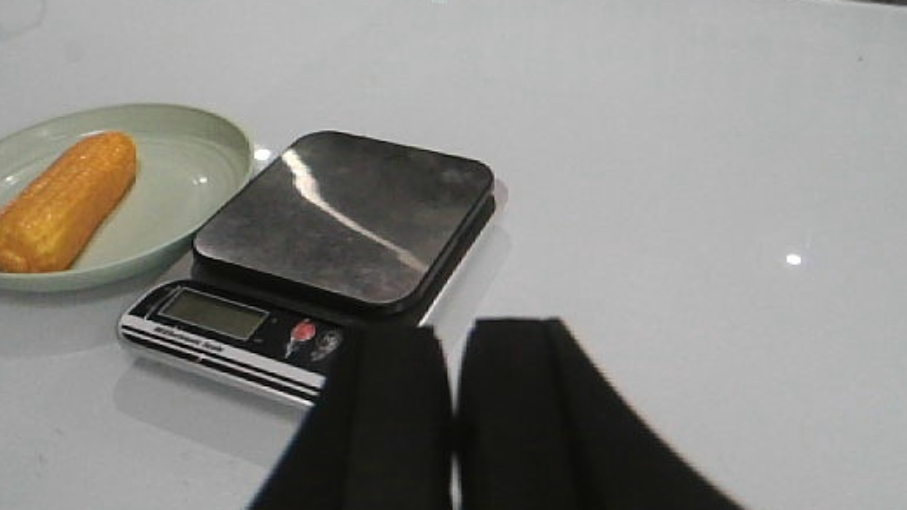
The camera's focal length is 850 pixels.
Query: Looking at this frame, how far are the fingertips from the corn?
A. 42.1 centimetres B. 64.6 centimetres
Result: A
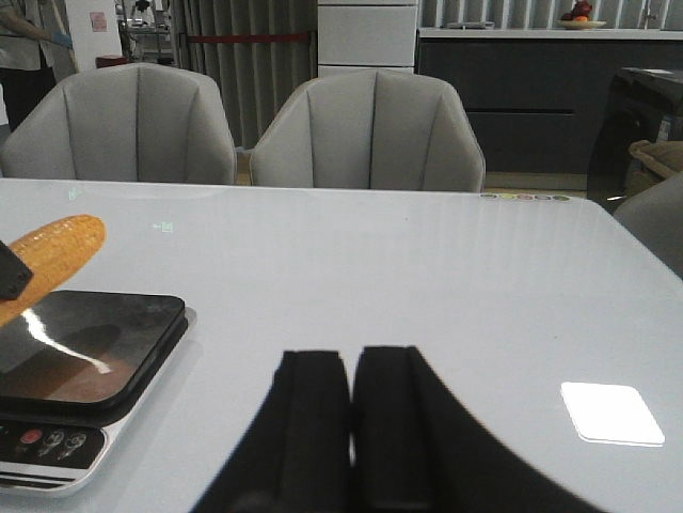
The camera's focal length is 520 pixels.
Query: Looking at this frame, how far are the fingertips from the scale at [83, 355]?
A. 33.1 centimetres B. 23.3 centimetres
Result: A
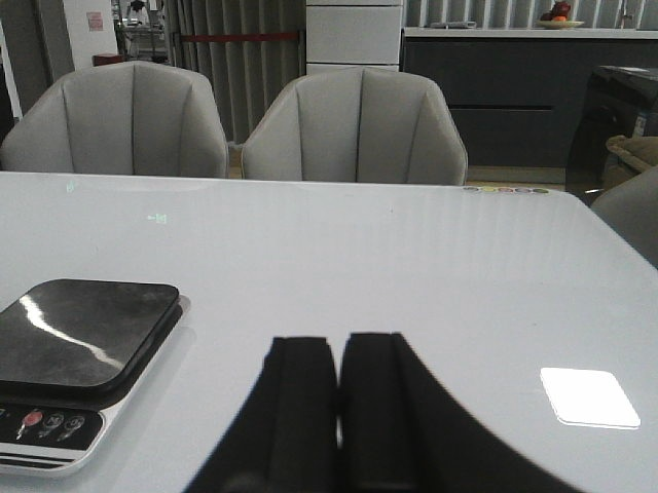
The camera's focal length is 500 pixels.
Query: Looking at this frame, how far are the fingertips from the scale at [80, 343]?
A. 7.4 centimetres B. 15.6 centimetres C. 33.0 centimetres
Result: C
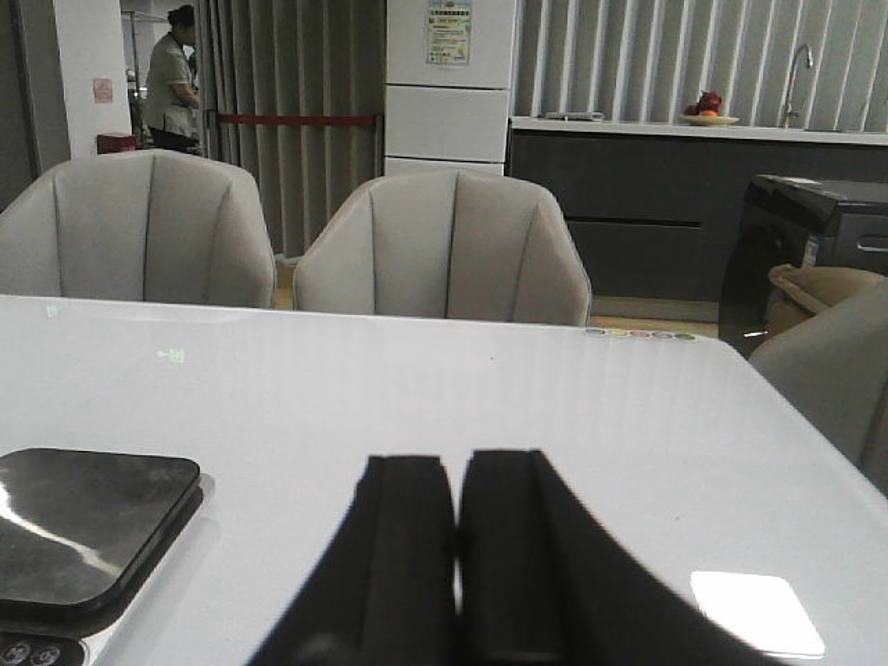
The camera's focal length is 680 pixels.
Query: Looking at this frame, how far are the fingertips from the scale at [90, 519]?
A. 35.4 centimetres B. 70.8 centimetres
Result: A
